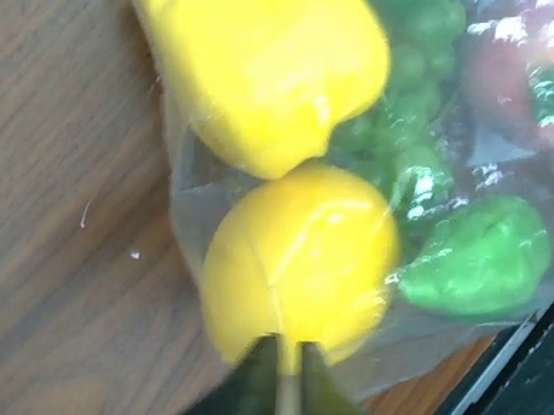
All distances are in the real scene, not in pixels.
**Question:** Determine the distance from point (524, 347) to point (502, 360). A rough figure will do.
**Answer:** Approx. 2 centimeters.

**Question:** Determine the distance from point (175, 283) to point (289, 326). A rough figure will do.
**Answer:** Approx. 11 centimeters.

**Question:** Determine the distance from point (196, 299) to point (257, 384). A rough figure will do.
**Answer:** Approx. 16 centimeters.

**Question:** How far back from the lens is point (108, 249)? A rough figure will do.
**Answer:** Approx. 25 centimeters.

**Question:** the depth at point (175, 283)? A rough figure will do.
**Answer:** Approx. 26 centimeters.

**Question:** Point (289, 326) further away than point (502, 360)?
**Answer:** No.

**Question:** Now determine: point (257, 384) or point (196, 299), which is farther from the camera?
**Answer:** Point (196, 299).

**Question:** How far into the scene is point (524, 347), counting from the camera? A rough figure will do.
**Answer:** Approx. 33 centimeters.

